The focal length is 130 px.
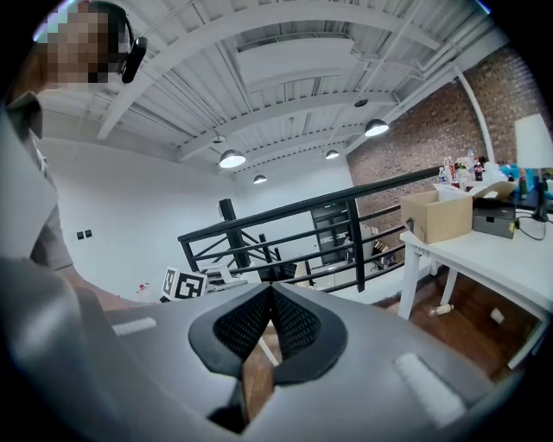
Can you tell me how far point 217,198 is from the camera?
4.18 m

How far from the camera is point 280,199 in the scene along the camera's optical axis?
5610mm

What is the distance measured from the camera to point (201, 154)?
3.40 m

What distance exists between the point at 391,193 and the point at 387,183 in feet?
13.10

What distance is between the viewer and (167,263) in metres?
1.99

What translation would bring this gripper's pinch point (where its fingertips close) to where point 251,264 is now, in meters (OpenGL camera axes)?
(-0.361, -0.785, -2.129)

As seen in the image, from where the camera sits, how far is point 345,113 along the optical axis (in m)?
2.75

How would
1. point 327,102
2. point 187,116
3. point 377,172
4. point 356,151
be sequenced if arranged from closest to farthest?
point 187,116 < point 327,102 < point 377,172 < point 356,151

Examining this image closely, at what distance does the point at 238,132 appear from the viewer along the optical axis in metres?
2.46

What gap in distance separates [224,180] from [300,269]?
4.33 meters

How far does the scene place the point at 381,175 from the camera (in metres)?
3.58

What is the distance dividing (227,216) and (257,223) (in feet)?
4.28

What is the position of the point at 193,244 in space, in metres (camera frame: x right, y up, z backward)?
(-1.824, -0.624, -2.707)

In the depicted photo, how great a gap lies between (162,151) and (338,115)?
4.60 metres

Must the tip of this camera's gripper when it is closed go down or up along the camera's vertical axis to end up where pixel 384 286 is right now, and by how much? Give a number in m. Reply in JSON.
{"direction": "down", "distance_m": 0.549}

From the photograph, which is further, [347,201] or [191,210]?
[191,210]

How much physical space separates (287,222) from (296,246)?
1.32 metres

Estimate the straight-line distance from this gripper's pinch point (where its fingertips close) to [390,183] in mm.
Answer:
1152

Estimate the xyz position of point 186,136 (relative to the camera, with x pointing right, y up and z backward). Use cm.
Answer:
(-190.6, 179.0, -230.7)

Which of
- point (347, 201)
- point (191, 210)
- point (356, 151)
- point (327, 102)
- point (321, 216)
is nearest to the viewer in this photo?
point (347, 201)

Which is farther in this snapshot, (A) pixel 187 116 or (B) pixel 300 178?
(B) pixel 300 178

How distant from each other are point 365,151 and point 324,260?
17.604 ft

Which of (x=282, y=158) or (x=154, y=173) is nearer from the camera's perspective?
(x=154, y=173)

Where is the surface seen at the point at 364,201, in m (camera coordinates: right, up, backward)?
(4.080, 0.717, -5.103)

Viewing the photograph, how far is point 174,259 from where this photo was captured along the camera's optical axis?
2187 mm

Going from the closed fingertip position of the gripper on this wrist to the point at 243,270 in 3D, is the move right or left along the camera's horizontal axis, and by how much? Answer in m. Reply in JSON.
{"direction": "left", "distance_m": 0.234}

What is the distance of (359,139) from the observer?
152.49 inches
